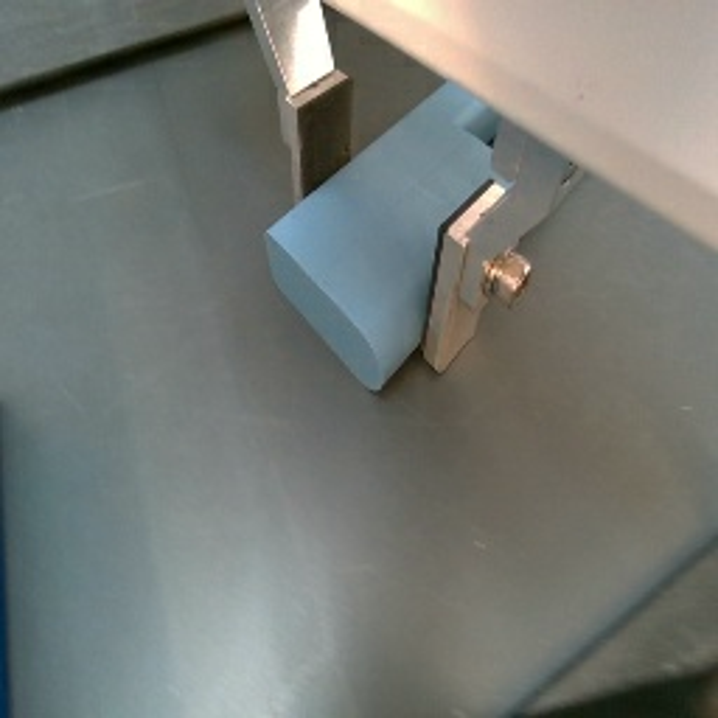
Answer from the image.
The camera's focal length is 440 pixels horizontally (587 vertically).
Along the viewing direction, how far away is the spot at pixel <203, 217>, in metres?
From the lens, the spot at pixel <203, 217> is about 0.170 m away.
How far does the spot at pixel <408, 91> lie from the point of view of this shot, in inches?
Relative to the camera, the spot at pixel <408, 91> sits at a depth of 8.0 in.
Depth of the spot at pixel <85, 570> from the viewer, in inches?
The spot at pixel <85, 570> is at a depth of 4.4 in.
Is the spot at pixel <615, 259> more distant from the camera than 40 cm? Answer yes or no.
no
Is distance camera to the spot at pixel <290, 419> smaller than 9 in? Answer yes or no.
yes
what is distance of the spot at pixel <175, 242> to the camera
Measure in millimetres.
Along the camera's viewing axis, the spot at pixel <175, 242> is 164 mm out.
